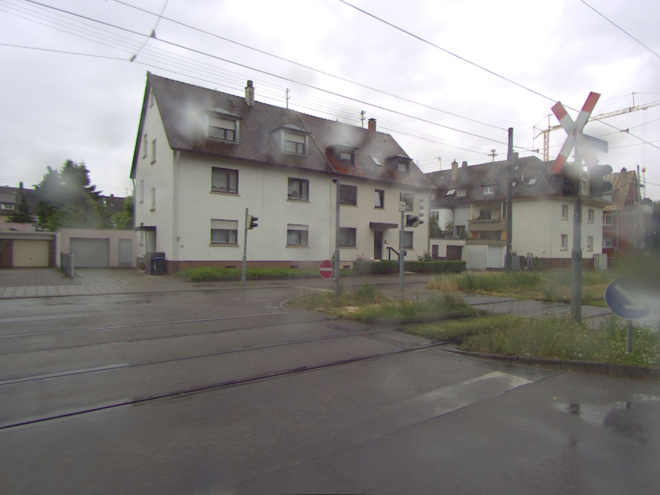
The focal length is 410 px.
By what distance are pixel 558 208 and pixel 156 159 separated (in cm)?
3581

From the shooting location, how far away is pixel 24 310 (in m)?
8.81

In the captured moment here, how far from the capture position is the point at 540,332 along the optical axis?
6138 millimetres

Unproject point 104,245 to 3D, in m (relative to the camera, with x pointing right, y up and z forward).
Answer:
(-15.22, 0.11, 27.44)

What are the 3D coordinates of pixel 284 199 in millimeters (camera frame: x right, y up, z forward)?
(-2827, 2836, 24883)

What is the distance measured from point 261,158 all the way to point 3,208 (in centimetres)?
7929

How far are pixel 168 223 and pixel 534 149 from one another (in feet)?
59.8

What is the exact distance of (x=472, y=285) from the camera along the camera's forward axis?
16.3m

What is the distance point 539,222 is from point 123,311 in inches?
1515

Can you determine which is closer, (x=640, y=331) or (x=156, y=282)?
(x=640, y=331)

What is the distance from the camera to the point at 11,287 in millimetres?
13642

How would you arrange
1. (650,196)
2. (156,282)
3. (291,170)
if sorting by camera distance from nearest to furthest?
(156,282)
(291,170)
(650,196)

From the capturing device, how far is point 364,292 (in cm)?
1267

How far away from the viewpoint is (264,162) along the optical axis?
24.1m

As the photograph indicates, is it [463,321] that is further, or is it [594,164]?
[463,321]

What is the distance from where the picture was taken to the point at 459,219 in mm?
46309

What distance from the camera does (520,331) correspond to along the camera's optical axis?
625 cm

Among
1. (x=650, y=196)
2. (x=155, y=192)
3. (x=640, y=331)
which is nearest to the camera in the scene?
(x=640, y=331)

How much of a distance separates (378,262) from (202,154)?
1185cm

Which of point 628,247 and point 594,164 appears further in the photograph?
point 628,247

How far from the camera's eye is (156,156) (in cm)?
2309

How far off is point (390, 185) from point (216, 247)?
554 inches

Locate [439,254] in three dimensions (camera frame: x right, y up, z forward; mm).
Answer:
(8541, -507, 31670)
